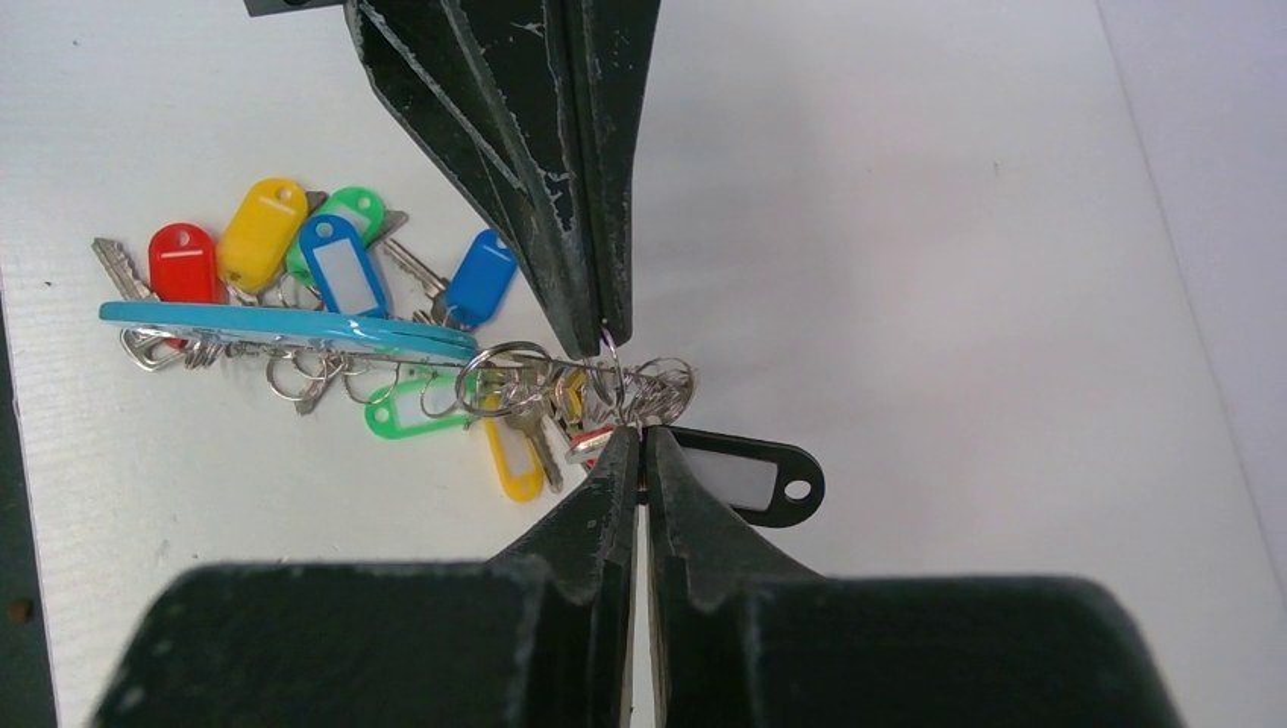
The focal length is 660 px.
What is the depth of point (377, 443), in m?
0.264
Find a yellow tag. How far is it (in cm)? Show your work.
Position in the image: (270, 216)
Endpoints: (234, 284), (289, 179)
Size in pixels = √((289 − 234)² + (284 − 179)²) = 119 px
Actual size ≈ 4.8 cm
Distance = focal length × actual size / size in pixels = 660 × 4.8 / 119 = 26.6 cm
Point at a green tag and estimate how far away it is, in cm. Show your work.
Position in the image: (399, 420)
Endpoints: (410, 381), (421, 433)
Size in pixels = √((421 − 410)² + (433 − 381)²) = 53 px
Actual size ≈ 2.2 cm
Distance = focal length × actual size / size in pixels = 660 × 2.2 / 53 = 27.4 cm
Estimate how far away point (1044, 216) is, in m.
0.456
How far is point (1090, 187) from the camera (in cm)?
48.2
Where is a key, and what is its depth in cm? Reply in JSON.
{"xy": [533, 433], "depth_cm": 28.5}
